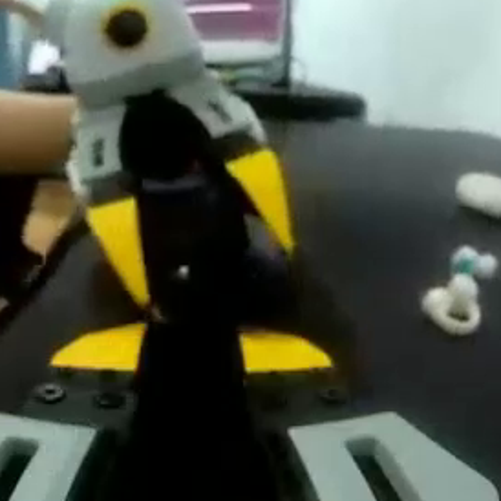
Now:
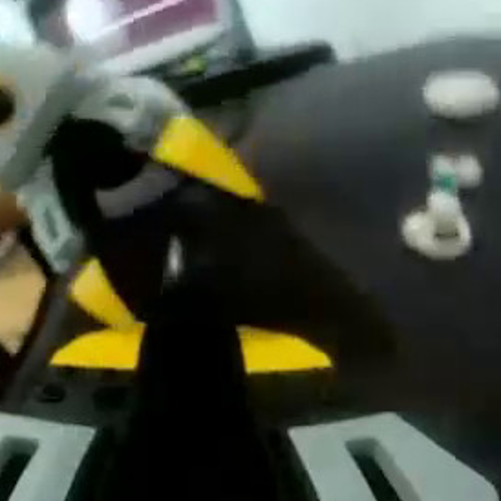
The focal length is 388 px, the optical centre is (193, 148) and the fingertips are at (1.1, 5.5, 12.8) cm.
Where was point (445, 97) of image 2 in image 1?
[475, 190]
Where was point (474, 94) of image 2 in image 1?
out of view
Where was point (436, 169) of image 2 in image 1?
[456, 253]
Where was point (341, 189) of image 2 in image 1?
[364, 243]
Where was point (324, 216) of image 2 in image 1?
[346, 264]
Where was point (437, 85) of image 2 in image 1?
[469, 176]
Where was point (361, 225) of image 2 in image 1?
[380, 283]
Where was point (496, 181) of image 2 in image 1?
out of view
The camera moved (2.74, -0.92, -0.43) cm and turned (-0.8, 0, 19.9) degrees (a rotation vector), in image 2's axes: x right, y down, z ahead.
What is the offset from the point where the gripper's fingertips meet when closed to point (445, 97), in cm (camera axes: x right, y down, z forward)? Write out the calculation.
In image 1: (475, 190)
Lens distortion: too large to triangulate
Depth by eye ≈ 23.8 cm
Right of the camera ≈ 18.4 cm
Down from the camera ≈ -3.7 cm
Offset = (right, down, depth) − fingertips = (18.4, -3.7, 23.8) − (1.1, 5.5, 12.8) = (17.3, -9.2, 11.0) cm
Is that point where the fingertips would close? no
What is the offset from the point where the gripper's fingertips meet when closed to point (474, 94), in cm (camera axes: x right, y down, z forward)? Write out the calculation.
In image 1: out of view, so can't triangulate
Depth by eye ≈ 21.9 cm
Right of the camera ≈ 19.9 cm
Down from the camera ≈ -3.9 cm
Offset = (right, down, depth) − fingertips = (19.9, -3.9, 21.9) − (1.1, 5.5, 12.8) = (18.8, -9.4, 9.1) cm
Is that point where the fingertips would close? no
